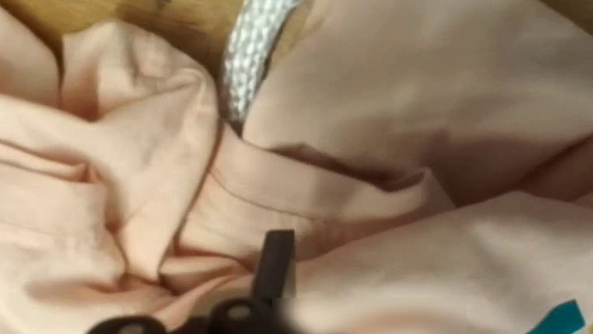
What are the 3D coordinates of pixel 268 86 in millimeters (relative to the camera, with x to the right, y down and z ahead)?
(-8, -24, 181)

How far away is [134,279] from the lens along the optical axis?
0.20 meters

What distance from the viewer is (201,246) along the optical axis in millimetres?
204

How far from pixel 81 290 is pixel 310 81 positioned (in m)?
0.09

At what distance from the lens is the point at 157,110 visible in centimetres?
18.1

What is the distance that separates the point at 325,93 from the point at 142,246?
0.08 meters

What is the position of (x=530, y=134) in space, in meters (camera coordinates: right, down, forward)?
(0.071, -0.010, 0.177)

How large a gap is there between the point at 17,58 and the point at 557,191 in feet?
0.58

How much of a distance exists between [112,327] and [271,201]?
0.09 metres

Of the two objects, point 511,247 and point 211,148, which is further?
point 211,148

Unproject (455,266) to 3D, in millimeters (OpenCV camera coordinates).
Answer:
(45, 28, 169)

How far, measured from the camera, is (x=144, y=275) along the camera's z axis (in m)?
0.20

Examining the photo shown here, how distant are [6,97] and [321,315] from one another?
0.11 m

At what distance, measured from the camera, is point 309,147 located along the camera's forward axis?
0.18 m

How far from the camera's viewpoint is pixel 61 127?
0.18 meters

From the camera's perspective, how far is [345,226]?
18.4cm

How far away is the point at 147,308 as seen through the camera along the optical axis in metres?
0.20

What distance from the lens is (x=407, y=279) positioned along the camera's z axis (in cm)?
17.0

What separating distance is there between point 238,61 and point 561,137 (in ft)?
0.34
